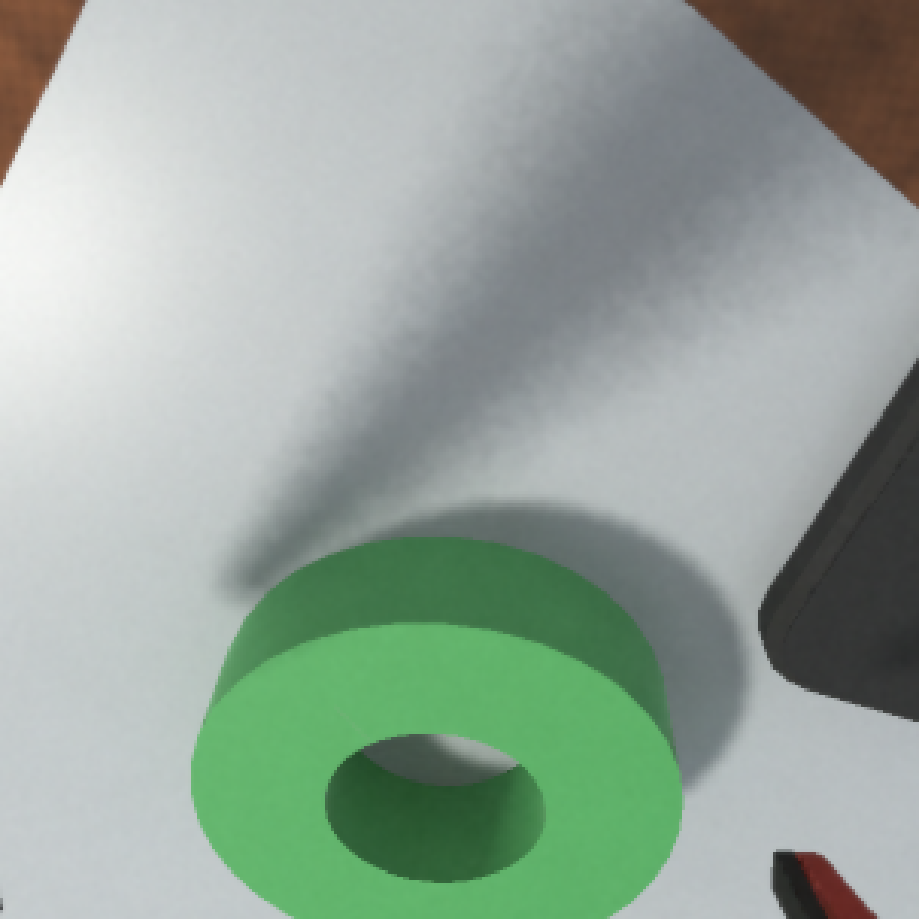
In my own camera frame, to point at the roll of tape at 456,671 I have to go up.
The move that takes the tool tip to the surface at 517,219, in its own frame, is 1.6 centimeters right, 7.6 centimeters up and 1.9 centimeters forward.
The remaining forward travel before the fingers are even with the roll of tape is 1.5 centimeters.
Lining my fingers up with the roll of tape takes a sideways move of 0.9 centimeters right.
The gap from the gripper tips to the surface at 389,853 is around 3.6 centimeters.
